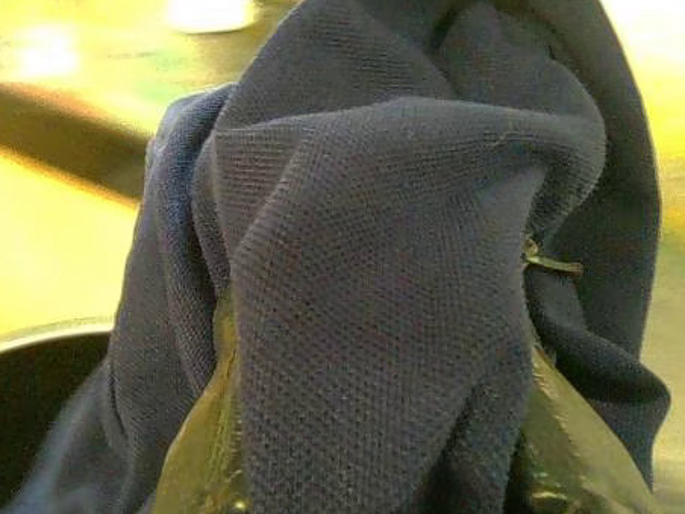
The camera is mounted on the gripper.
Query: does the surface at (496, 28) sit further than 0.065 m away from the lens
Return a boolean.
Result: True
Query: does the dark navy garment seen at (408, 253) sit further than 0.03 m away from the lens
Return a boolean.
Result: True
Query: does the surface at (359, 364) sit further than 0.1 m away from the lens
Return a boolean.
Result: False
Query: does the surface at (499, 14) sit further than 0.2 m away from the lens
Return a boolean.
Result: False
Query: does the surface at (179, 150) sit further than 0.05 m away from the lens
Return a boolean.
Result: True
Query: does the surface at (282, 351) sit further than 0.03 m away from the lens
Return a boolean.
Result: True
